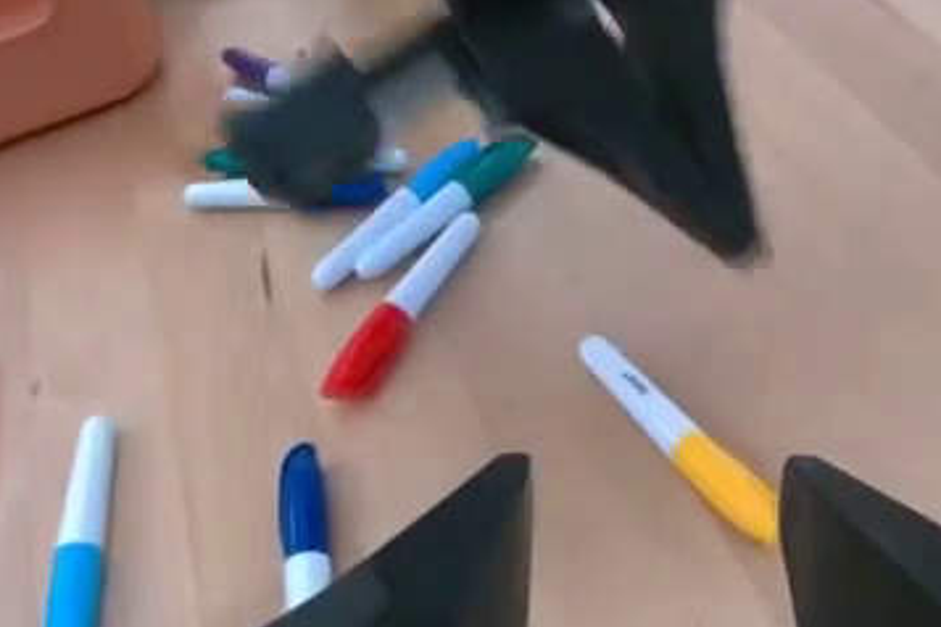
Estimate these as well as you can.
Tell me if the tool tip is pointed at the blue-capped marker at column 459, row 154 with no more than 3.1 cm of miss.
No.
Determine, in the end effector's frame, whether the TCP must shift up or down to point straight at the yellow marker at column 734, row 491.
Down.
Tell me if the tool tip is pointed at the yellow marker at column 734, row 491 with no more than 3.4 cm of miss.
No.
